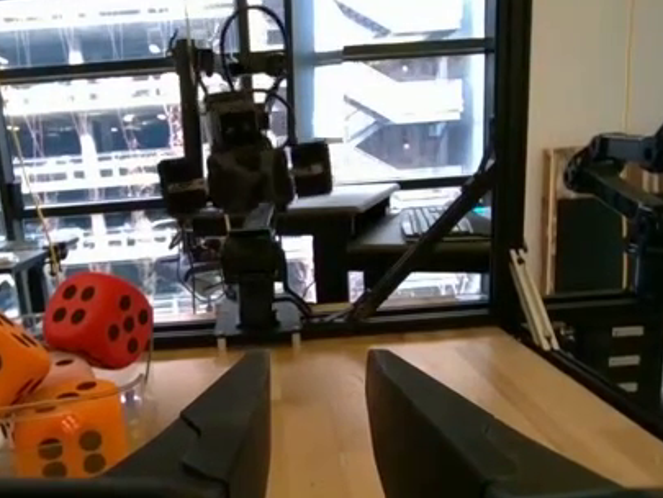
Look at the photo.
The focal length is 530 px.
How far does the TCP still need to travel forward to reach the level of the dice at (100, 313)?
Answer:
37.2 cm
Is the dice at (100, 313) located on the left relative to the gripper in this image?
Answer:
Yes
